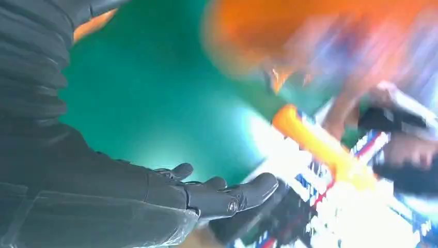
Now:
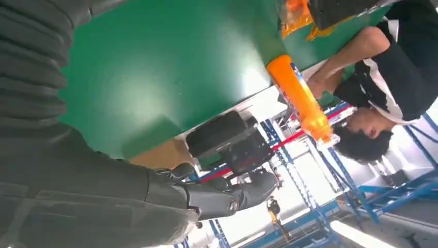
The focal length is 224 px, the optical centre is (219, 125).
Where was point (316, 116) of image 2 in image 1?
[348, 165]
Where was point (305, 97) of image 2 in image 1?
[327, 145]
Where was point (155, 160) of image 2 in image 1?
out of view
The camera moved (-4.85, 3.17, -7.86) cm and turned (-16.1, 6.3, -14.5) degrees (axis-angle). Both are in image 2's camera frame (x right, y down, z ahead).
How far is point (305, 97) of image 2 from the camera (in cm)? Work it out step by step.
In image 1: (327, 145)
Lens distortion: small
Without the rotation = (327, 145) rotated by (16.1, -6.3, 14.5) degrees = (298, 105)
Disparity in y = 105 - 97 = 8 px, too small to triangulate
Estimated depth ≈ 62.0 cm
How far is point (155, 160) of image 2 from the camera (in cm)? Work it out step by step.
In image 1: out of view, so can't triangulate
Estimated depth ≈ 84.1 cm
